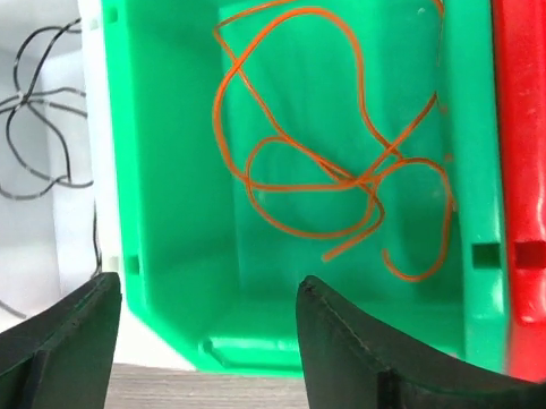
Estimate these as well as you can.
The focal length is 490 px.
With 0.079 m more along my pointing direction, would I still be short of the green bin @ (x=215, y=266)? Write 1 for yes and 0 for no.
0
